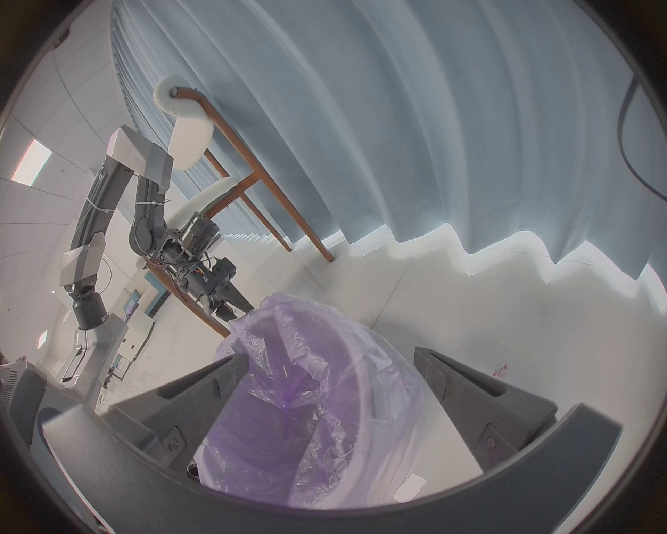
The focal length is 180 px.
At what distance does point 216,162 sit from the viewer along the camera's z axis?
591 millimetres

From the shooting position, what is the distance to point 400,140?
32.0 centimetres

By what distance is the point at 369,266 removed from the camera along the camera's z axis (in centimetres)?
51.5

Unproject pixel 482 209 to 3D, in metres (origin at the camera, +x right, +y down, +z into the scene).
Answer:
(0.294, -0.113, 0.281)

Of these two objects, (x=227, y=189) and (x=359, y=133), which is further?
(x=227, y=189)

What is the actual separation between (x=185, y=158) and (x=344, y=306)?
80.8 cm

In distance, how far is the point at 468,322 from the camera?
287mm

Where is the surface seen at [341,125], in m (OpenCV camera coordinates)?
(0.018, -0.295, 0.318)

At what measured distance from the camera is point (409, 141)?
12.56 inches

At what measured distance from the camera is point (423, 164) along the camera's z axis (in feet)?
1.145

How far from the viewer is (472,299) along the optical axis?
1.014 feet

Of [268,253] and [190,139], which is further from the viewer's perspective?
[268,253]

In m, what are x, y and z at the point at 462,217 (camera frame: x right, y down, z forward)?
(0.271, -0.103, 0.320)

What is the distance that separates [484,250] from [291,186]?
0.577 metres

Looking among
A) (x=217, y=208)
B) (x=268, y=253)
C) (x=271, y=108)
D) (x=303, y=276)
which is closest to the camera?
(x=271, y=108)

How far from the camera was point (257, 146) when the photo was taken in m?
0.506

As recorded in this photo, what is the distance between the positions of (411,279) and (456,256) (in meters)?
0.132

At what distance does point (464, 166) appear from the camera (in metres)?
0.242

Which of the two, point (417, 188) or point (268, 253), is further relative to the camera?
point (268, 253)

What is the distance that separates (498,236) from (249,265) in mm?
1163

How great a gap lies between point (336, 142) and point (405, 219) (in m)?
0.270

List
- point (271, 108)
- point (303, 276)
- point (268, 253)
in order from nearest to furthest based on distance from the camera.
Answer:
1. point (271, 108)
2. point (303, 276)
3. point (268, 253)

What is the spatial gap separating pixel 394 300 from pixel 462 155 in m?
0.329
